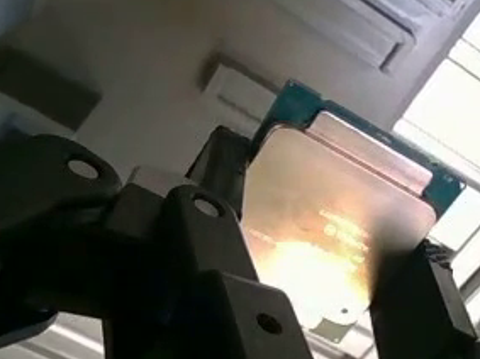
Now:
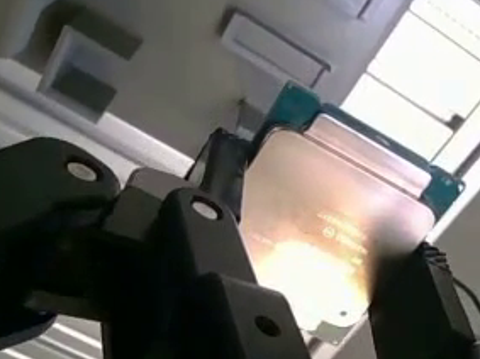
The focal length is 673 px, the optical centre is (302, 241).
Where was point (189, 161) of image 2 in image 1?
hidden
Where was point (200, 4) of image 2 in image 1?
[175, 50]
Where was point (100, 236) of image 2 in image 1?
on the gripper
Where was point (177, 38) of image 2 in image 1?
[145, 93]
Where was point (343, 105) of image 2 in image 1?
hidden
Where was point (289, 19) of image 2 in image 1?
[290, 69]
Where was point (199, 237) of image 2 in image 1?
on the gripper
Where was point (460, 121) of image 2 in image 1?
out of view
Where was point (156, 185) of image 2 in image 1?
on the gripper
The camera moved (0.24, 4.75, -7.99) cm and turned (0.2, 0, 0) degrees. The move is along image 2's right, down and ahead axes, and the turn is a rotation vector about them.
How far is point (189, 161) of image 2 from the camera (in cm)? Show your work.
Same point in image 1: hidden, so can't triangulate
Depth ≈ 39.2 cm
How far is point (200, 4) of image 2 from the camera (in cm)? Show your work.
Same point in image 1: (175, 50)
Lens distortion: small
With the camera's turn undone = (175, 50) rotated by (-0.2, 0, 0) degrees = (175, 53)
Parallax in y = 53 - 4 = 49 px
Pixels from centre = 53 - 241 = -188 px
Depth = (focal length × move down - pixels from centre × move ahead) / parallax = (673 × 4.75 - (-188) × (-7.99)) / 49 = (3196.75 - 1502.12) / 49 = 1694.63 / 49 = 34.6 cm
